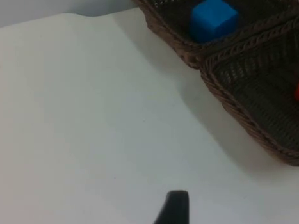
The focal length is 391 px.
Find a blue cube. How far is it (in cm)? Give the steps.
Location: (214, 18)
Opposite edges: (189, 33), (233, 8)
Size in the image = √((233 - 189)² + (33 - 8)²) = 51 px
Actual size ≈ 7.6 cm
Depth = focal length × actual size / size in the image = 391 × 7.6 / 51 = 58.3 cm
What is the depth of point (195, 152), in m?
0.503
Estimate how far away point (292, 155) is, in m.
0.432
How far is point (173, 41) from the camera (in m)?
0.544
